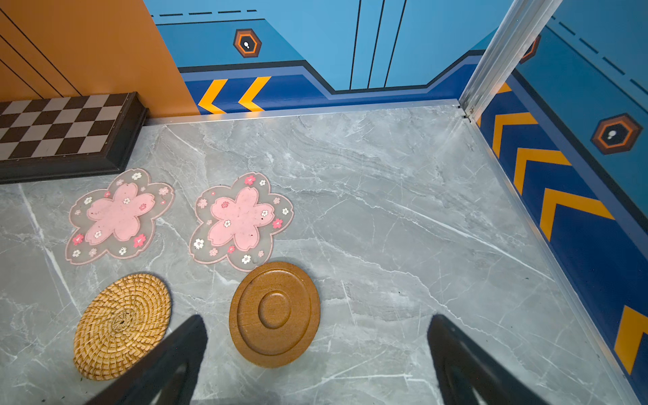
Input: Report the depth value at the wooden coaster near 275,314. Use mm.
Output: The wooden coaster near 275,314 sits about 279 mm away.
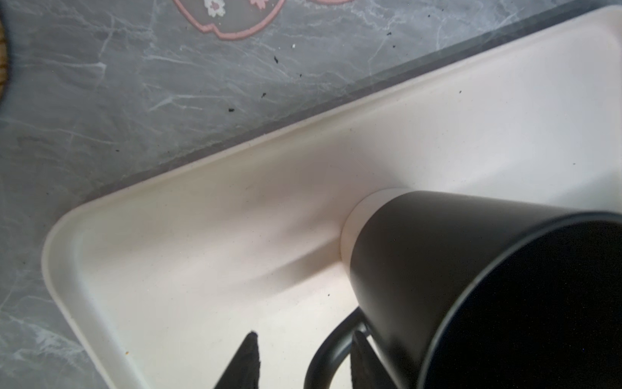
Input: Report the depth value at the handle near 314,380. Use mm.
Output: The handle near 314,380 sits about 98 mm away.
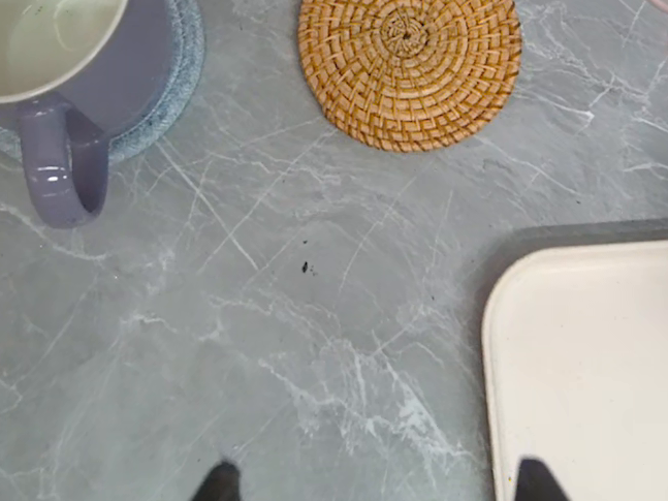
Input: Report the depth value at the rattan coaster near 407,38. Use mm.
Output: The rattan coaster near 407,38 sits about 319 mm away.
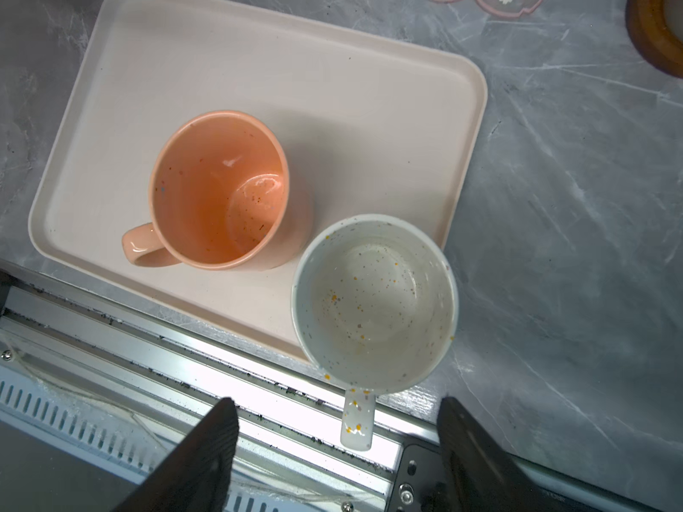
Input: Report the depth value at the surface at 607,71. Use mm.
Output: The surface at 607,71 sits about 240 mm away.
